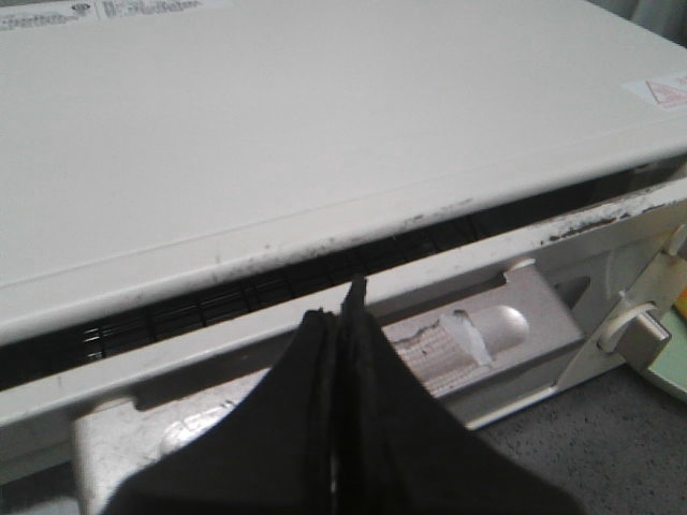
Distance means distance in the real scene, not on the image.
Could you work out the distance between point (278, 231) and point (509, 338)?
80 mm
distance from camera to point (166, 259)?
165 mm
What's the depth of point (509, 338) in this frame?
163 mm
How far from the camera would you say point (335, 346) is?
115 mm
